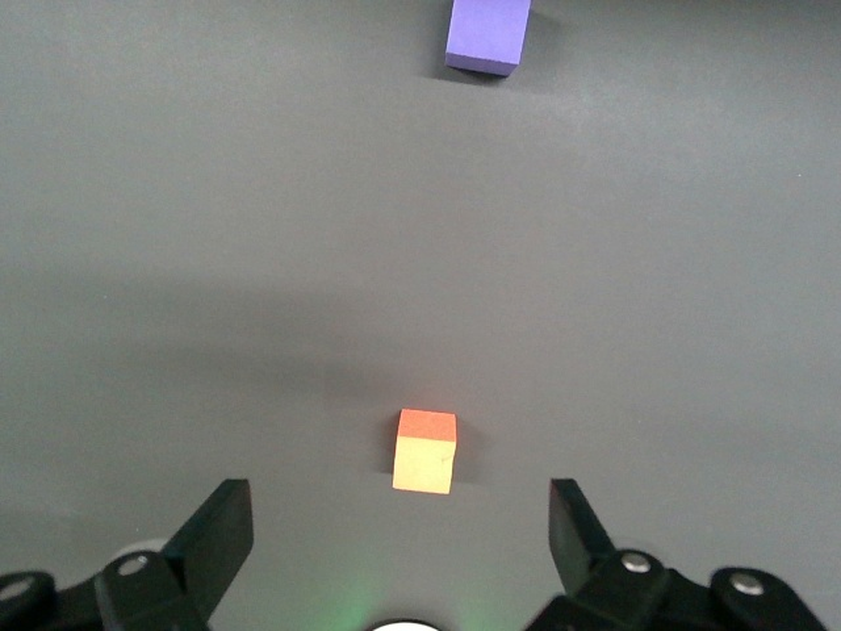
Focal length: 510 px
(1) From the camera, how far is the purple block @ 486,38? (in cm)
Solution: 41.8
(2) The orange block @ 425,452: how wide? (in cm)
Solution: 5.9
(3) depth of the orange block @ 425,452
(in cm)
Solution: 51.8
